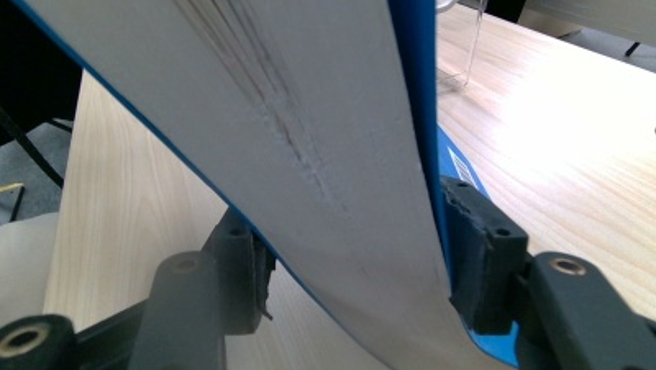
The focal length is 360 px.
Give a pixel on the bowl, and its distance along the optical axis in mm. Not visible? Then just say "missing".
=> missing
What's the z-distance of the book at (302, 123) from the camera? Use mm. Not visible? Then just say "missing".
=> approximately 63 millimeters
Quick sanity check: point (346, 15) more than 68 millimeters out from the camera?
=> no
